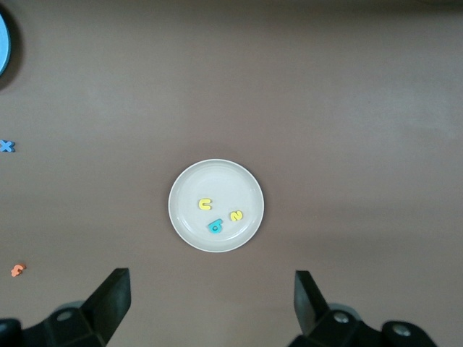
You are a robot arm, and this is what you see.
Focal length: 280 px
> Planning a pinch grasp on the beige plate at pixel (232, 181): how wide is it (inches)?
7.9
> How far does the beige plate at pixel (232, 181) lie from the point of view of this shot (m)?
0.594
